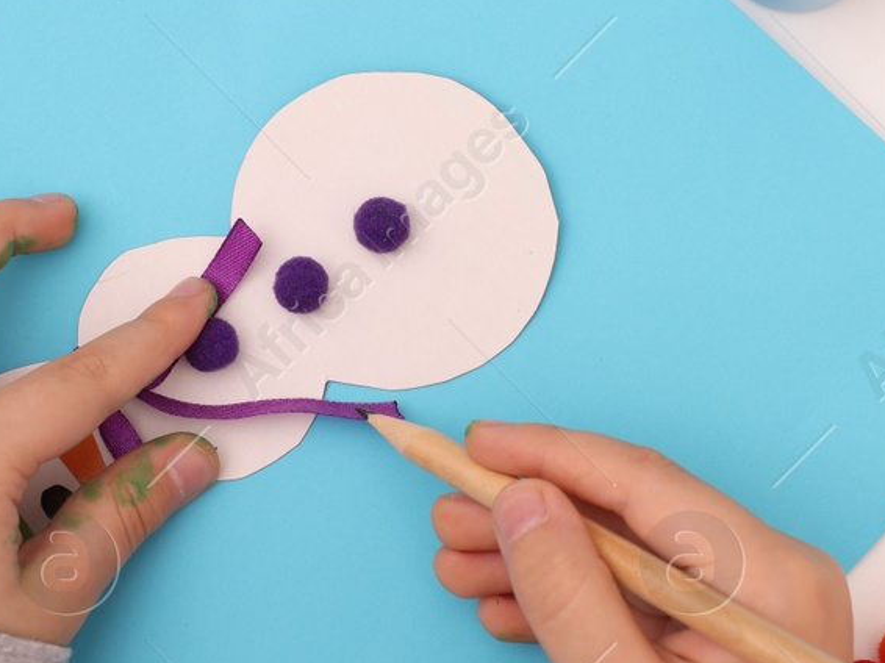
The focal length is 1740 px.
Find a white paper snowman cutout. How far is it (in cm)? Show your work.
Pixel: (368, 288)
Opposite edges: (28, 488), (524, 143)
Apparent span = √((524 − 28)² + (488 − 143)²) = 604 px
Actual span ≈ 11.7 cm
Depth = focal length × actual span / apparent span = 1740 × 11.7 / 604 = 33.7 cm
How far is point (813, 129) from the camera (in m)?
0.339
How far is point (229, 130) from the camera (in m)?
0.342
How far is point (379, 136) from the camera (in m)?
0.340
